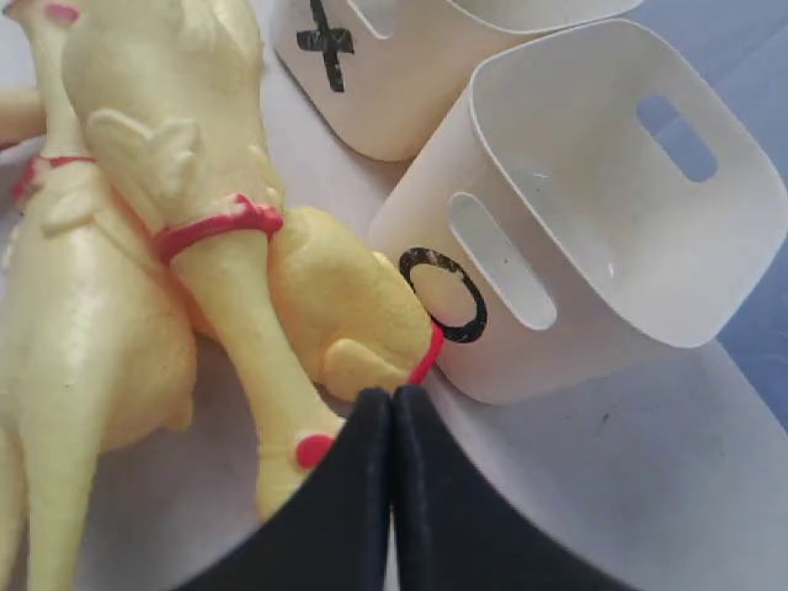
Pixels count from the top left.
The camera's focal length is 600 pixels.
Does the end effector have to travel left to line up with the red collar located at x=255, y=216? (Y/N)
Y
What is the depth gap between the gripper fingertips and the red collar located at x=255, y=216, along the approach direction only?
It's 139 mm.
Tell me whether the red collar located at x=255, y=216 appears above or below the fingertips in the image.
The red collar located at x=255, y=216 appears above the fingertips in the image.
